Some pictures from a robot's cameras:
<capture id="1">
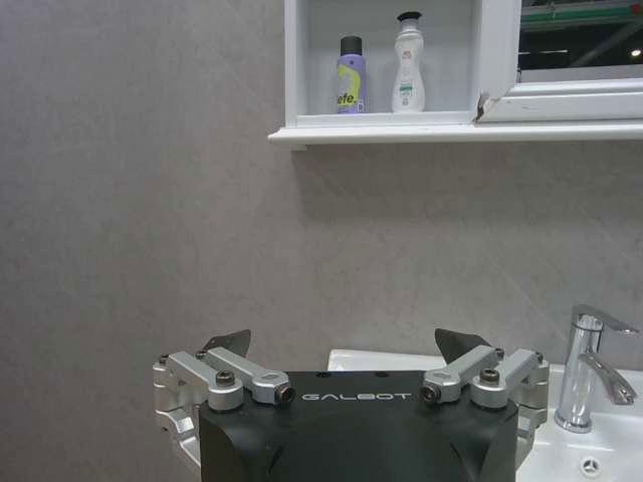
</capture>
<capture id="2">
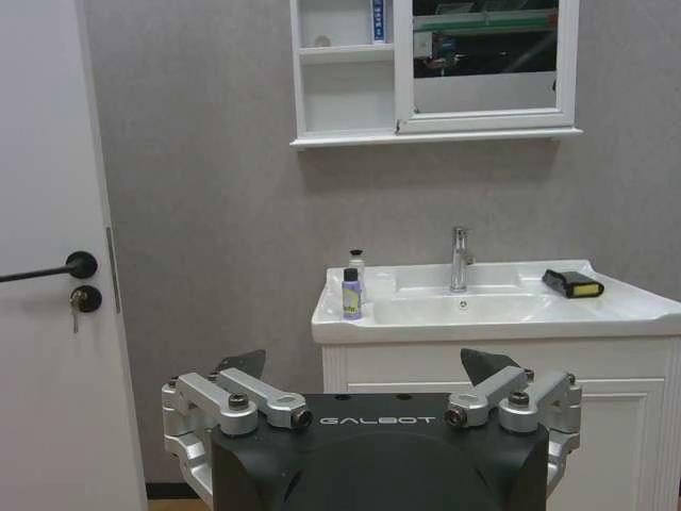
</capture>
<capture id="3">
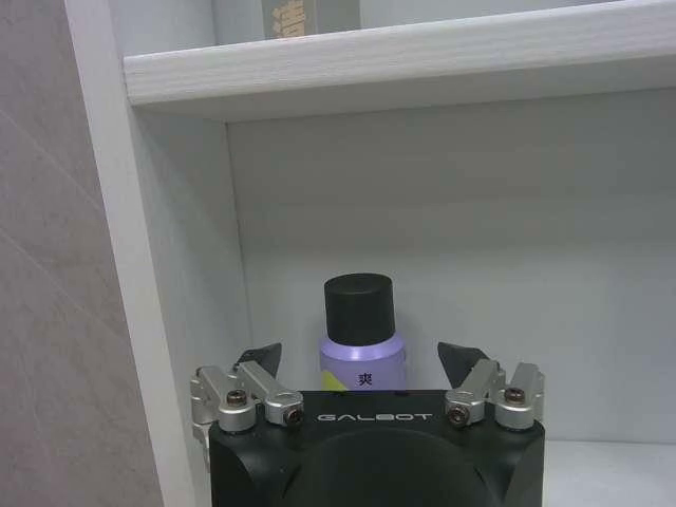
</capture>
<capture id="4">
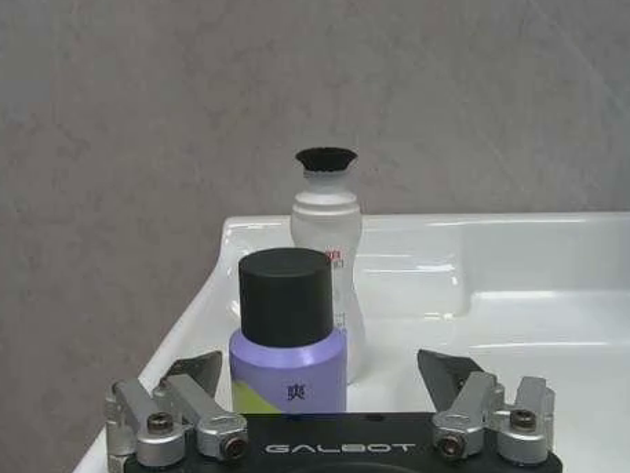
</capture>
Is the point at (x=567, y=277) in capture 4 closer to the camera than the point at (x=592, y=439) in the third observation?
No.
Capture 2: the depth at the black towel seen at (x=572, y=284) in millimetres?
1106 millimetres.
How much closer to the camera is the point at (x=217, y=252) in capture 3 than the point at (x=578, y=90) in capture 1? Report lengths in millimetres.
273 millimetres.
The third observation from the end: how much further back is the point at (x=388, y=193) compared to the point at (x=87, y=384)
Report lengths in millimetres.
466 millimetres.
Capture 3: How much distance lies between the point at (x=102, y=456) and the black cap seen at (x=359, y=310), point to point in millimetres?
271 millimetres.
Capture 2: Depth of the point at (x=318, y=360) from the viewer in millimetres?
1365 millimetres.
